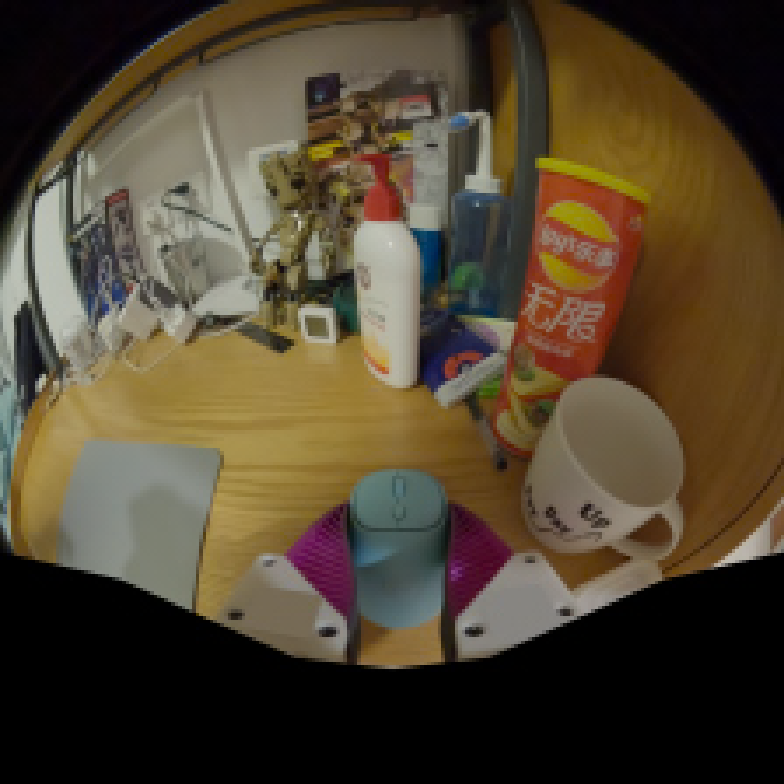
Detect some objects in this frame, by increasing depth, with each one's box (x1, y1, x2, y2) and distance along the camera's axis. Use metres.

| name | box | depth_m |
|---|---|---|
| red chip canister | [494, 158, 651, 458] | 0.107 |
| white mug | [522, 378, 682, 560] | 0.173 |
| white pump bottle | [354, 154, 420, 388] | 0.205 |
| black pen | [466, 396, 508, 472] | 0.262 |
| blue plastic wash bottle | [448, 108, 511, 318] | 0.275 |
| gold robot figurine | [252, 147, 336, 329] | 0.293 |
| blue bottle | [410, 203, 444, 304] | 0.345 |
| white power adapter | [161, 304, 196, 343] | 0.349 |

